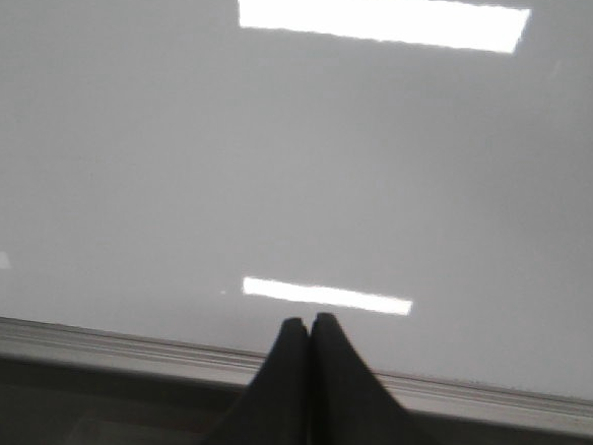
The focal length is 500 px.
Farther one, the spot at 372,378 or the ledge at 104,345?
I'd go with the ledge at 104,345.
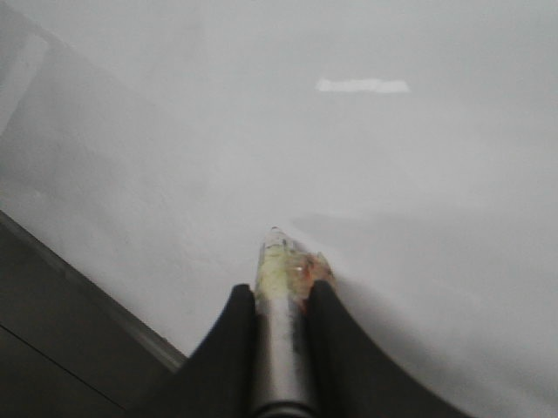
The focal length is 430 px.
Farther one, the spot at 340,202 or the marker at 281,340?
I'd go with the spot at 340,202.
